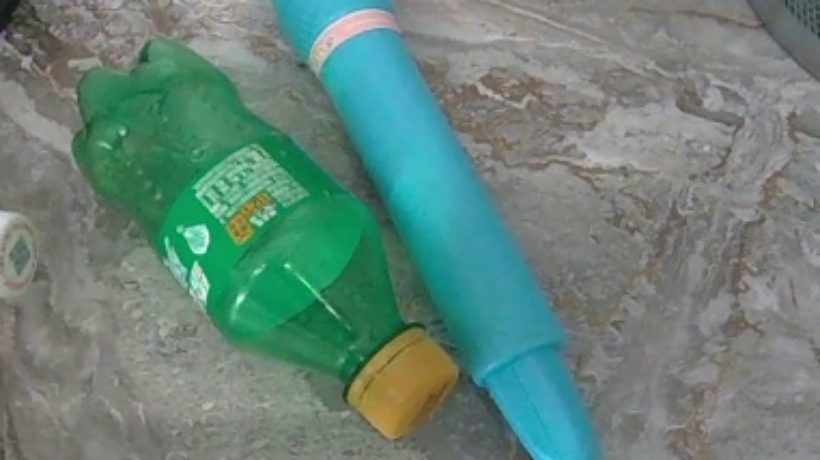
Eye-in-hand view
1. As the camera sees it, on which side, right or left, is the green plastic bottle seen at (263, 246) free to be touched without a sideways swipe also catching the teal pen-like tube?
Left
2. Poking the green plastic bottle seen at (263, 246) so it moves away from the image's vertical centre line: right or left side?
Right
